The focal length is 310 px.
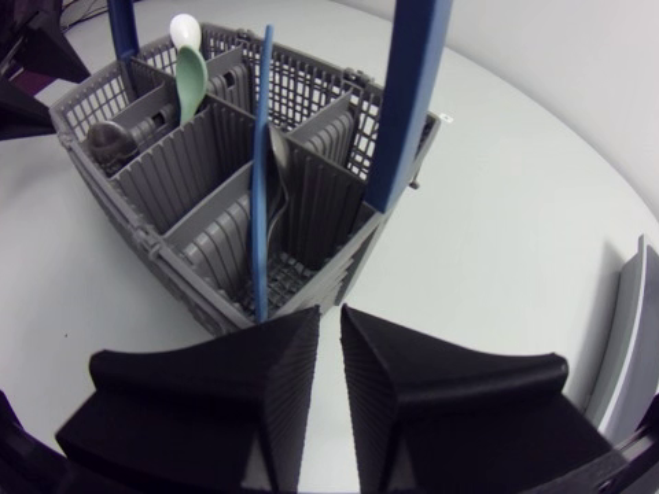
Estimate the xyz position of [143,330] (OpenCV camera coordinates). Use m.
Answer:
(-0.135, 0.062, 0.193)

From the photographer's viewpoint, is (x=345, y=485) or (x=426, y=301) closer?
(x=345, y=485)

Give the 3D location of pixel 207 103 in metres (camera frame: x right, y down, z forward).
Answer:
(-0.078, -0.091, 0.173)

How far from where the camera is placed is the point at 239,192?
0.496 ft

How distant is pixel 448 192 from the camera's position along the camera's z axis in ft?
0.965

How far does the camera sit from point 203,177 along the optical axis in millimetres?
199

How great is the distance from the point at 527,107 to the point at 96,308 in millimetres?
658

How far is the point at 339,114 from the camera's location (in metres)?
0.183

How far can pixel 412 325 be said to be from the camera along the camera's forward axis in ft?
0.730

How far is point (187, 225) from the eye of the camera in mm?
133

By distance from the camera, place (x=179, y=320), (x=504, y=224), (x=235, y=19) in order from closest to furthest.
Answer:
(x=179, y=320)
(x=504, y=224)
(x=235, y=19)

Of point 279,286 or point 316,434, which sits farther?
point 279,286

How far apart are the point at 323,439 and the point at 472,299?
0.527 ft

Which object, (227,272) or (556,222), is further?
(556,222)

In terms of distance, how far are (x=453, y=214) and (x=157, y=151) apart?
25.4 cm

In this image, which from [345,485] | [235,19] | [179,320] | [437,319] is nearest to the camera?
[345,485]

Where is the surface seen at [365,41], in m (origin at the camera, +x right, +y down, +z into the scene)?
(0.062, -0.354, 0.453)

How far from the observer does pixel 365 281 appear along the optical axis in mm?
236

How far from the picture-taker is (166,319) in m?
0.201

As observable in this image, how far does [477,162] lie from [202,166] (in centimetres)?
29.3

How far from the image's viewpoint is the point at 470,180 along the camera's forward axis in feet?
1.013

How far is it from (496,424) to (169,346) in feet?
0.684

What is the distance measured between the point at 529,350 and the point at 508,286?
6.3 cm
